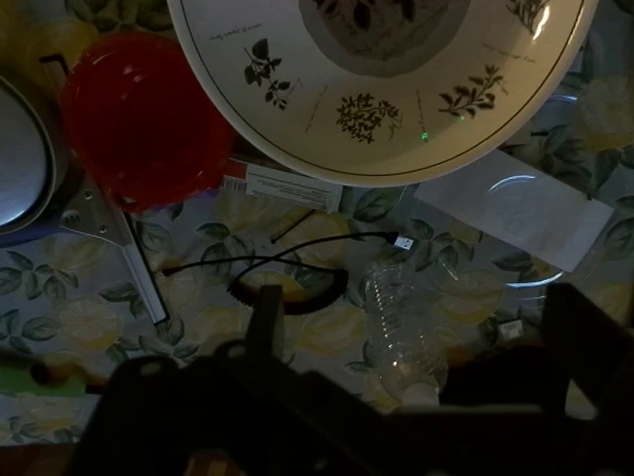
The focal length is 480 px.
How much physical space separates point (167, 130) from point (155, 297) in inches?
7.57

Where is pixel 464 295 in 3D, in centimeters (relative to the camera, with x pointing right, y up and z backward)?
(16.8, -6.6, -54.9)

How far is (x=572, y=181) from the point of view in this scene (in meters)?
0.496

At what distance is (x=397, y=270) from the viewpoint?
537mm

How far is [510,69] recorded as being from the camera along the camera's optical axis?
1.377 feet

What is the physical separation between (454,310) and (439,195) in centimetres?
14.6

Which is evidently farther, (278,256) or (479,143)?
(278,256)

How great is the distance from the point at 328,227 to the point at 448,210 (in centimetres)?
12.6

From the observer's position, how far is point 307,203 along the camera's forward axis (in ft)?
1.636

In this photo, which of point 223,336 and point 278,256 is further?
point 223,336

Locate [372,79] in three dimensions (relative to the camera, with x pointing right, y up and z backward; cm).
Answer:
(5.2, 14.7, -45.0)

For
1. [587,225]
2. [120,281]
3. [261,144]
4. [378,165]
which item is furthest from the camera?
[120,281]

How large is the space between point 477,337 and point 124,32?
0.492 m

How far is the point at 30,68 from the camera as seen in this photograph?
45.8 cm

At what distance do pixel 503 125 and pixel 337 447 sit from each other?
388mm

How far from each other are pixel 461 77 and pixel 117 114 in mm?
319

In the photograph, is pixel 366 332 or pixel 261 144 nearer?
pixel 261 144

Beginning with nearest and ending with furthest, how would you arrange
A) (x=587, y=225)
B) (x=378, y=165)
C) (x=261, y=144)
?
(x=261, y=144), (x=378, y=165), (x=587, y=225)

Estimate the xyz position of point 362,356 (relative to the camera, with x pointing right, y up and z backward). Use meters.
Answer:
(0.055, -0.144, -0.590)

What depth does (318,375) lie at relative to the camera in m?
0.098

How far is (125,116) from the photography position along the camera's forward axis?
0.459 meters

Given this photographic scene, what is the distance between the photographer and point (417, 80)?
448 millimetres

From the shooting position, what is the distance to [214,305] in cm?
56.5
